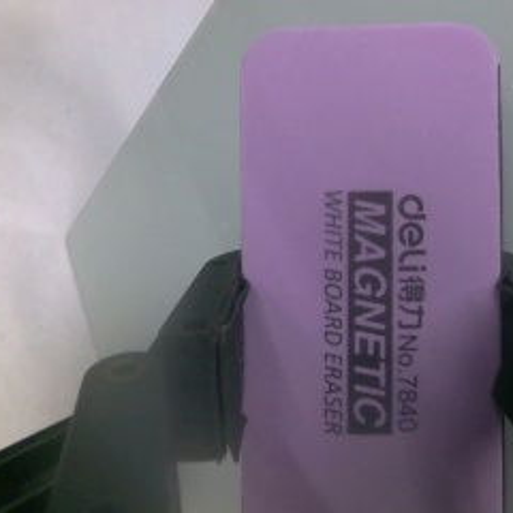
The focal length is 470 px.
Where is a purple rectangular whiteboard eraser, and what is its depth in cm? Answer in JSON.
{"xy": [370, 101], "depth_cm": 8.6}
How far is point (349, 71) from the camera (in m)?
0.09
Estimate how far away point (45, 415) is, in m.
0.20
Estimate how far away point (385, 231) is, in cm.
8.7
